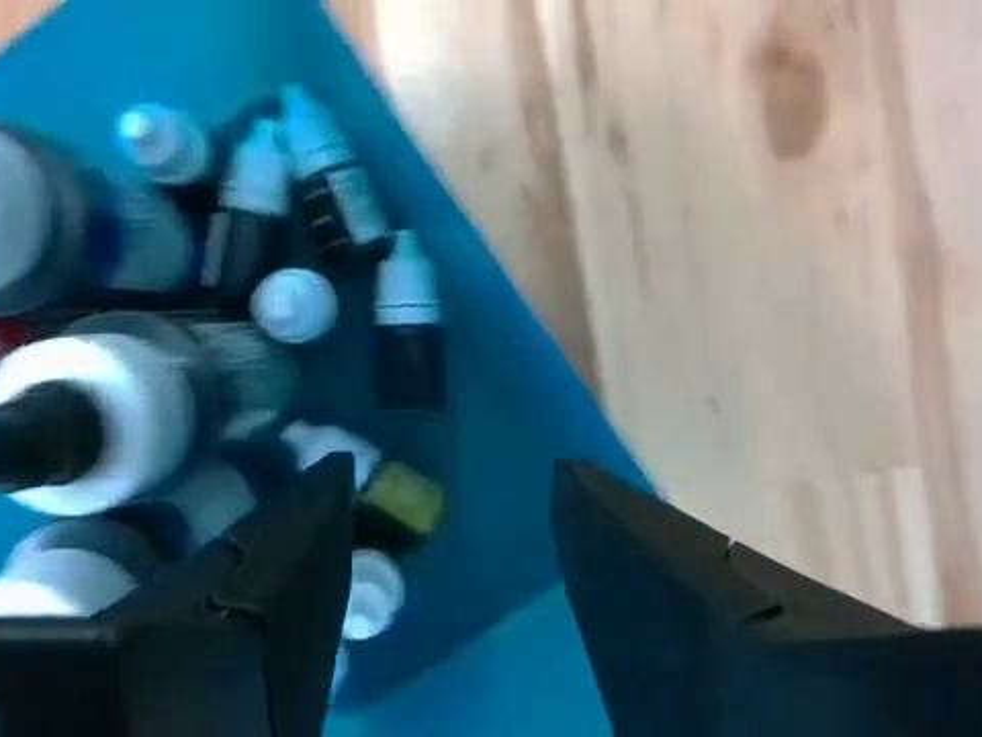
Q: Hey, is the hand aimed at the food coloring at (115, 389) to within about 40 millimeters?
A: nope
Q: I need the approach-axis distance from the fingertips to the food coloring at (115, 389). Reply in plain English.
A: The forward distance from the fingertips along the approach axis to the food coloring at (115, 389) is 7 millimeters.
